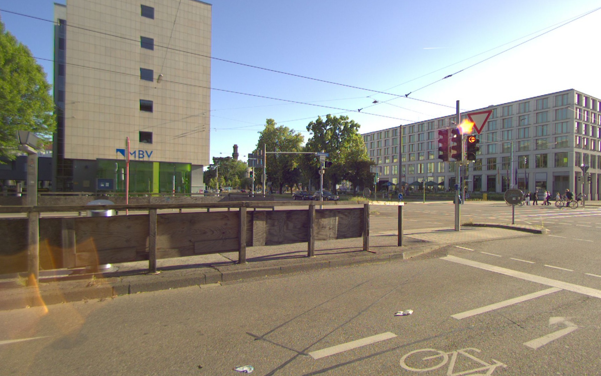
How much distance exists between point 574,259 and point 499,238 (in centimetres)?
243

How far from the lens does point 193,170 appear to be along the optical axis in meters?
38.9

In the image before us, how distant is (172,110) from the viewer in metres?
37.5

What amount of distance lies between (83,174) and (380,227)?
109 ft

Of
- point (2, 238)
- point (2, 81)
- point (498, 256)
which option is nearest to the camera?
point (2, 238)

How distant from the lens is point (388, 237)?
9054 millimetres

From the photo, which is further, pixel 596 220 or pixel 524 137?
pixel 524 137

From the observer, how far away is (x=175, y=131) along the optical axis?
124 ft

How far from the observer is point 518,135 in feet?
253

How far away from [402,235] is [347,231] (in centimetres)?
327

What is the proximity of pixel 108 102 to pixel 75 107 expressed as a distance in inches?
113

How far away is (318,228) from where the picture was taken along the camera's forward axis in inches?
260

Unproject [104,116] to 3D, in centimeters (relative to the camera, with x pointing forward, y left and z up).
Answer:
(3438, 2022, 710)

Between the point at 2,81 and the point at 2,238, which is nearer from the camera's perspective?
the point at 2,238

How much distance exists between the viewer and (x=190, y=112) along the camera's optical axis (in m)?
38.5

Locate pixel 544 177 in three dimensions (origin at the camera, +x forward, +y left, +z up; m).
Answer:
(72.24, -55.06, 2.28)

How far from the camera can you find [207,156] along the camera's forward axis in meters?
39.4

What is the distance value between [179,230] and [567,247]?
30.6 feet

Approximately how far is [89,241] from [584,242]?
11838mm

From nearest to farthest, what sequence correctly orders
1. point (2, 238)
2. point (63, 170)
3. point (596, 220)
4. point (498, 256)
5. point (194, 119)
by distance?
point (2, 238) → point (498, 256) → point (596, 220) → point (194, 119) → point (63, 170)

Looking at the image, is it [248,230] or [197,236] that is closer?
[197,236]

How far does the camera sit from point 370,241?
8419mm

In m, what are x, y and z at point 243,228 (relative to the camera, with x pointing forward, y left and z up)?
(5.82, 1.01, -0.68)
